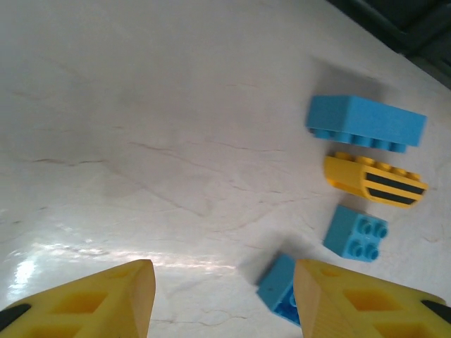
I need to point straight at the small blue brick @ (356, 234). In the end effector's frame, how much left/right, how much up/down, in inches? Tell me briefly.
Move 3.5 in right and 1.8 in down.
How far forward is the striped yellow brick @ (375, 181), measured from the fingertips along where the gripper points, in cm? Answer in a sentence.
Along the gripper's pointing direction, the striped yellow brick @ (375, 181) lies ahead of the fingertips by 7.1 cm.
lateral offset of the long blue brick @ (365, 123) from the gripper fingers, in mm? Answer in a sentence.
The off-center distance of the long blue brick @ (365, 123) from the gripper centerline is 76 mm right.
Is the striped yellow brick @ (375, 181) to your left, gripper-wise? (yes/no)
no
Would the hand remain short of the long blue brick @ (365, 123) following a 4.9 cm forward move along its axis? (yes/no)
yes
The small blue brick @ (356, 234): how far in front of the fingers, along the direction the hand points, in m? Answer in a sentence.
The remaining forward travel before the fingers are even with the small blue brick @ (356, 234) is 0.075 m.
